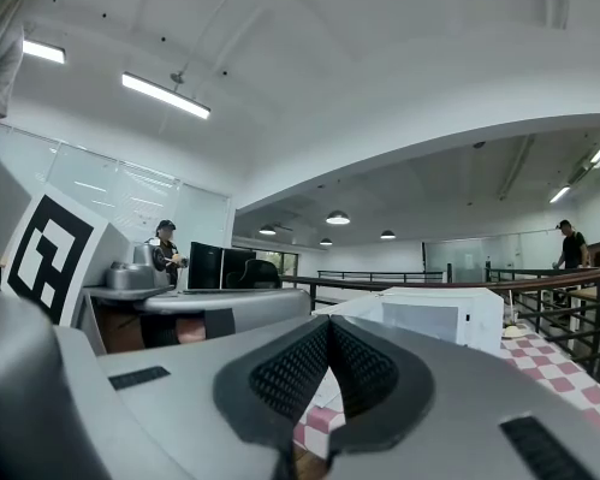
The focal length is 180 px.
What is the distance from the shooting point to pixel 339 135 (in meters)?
1.918

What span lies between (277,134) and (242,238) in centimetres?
365.9

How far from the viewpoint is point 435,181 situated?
3646mm

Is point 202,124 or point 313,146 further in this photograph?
point 202,124

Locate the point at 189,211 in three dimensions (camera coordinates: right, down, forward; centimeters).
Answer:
(-193.4, -47.6, 299.2)

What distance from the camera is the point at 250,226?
5.952 m

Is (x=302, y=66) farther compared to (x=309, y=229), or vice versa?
(x=309, y=229)

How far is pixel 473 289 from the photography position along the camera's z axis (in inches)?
21.21

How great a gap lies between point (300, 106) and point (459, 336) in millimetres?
3448

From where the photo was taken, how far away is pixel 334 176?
6.475 feet

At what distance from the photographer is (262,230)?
5894 mm

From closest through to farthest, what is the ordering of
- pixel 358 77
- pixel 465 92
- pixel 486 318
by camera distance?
pixel 486 318 < pixel 465 92 < pixel 358 77

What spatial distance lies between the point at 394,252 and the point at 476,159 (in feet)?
12.167

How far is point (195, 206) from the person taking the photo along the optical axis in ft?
10.041

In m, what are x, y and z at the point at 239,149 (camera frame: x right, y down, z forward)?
(-1.311, -1.863, 3.568)

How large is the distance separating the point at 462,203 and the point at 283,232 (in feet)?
19.744

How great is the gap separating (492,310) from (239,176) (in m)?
4.005

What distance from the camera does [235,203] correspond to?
11.532ft

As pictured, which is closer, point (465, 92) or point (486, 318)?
point (486, 318)

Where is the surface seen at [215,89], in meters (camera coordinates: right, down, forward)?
(-1.479, -2.396, 2.379)

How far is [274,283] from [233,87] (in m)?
3.024

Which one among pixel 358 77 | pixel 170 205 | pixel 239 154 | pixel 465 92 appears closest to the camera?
pixel 465 92

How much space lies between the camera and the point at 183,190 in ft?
9.544
